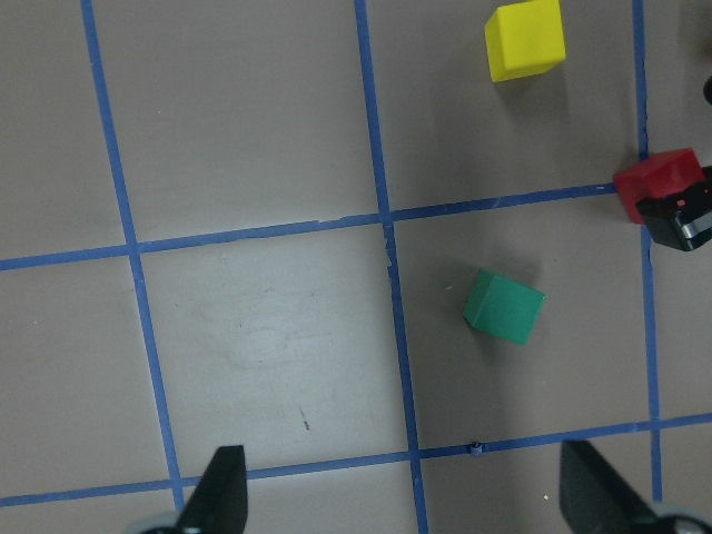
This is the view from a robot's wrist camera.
### How far is the red block from the fingertips, broken down into sideways, up-down and forward-back? [centimetres]
Right: 23.7 cm, up: 10.4 cm and forward: 28.1 cm

